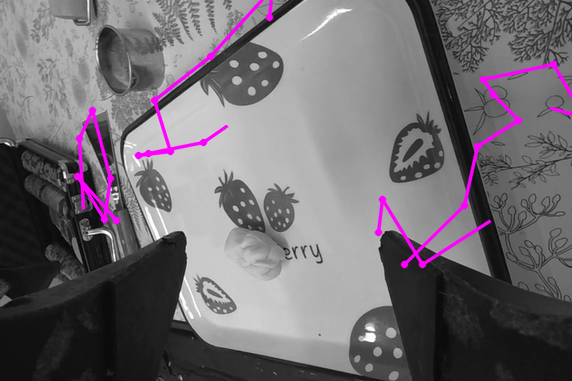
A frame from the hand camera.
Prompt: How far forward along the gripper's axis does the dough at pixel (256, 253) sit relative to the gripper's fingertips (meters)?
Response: 0.059 m

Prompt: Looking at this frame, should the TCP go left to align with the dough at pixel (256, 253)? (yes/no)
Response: Yes

